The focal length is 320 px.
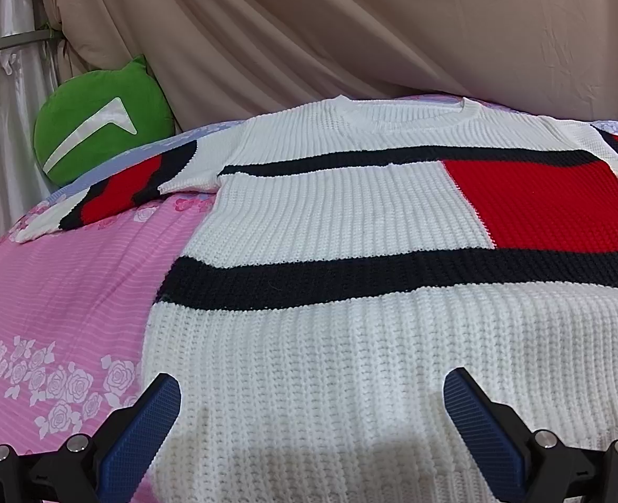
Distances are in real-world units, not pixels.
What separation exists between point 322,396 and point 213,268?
4.79 inches

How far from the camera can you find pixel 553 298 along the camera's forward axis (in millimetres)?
141

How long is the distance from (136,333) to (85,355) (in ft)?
0.158

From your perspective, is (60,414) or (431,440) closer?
(431,440)

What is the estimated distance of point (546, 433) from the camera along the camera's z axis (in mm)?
58

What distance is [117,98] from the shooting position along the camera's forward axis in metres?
0.553

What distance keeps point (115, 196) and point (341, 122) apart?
1.058 ft

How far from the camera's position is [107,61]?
0.547m

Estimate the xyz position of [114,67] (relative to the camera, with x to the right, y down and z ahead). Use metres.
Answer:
(-0.443, -0.433, 0.559)

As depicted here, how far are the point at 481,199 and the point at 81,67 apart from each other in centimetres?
86.9

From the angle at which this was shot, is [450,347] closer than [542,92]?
Yes

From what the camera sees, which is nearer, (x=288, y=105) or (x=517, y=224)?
(x=517, y=224)

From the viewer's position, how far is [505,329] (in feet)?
0.448

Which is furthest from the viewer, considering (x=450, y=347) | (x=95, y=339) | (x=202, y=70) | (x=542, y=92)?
(x=202, y=70)

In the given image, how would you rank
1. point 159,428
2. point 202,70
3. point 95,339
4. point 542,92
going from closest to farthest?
point 159,428 → point 95,339 → point 542,92 → point 202,70

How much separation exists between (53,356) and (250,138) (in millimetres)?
339

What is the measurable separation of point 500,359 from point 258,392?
118 mm

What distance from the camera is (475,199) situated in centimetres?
24.6

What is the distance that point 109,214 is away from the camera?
35.3 centimetres

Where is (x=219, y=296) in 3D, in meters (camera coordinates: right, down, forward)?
(-0.055, 0.027, 0.193)

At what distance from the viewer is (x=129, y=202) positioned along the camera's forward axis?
35.2 centimetres

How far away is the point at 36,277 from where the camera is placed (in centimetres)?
27.8

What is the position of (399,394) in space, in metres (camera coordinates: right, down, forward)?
(0.040, 0.062, 0.128)
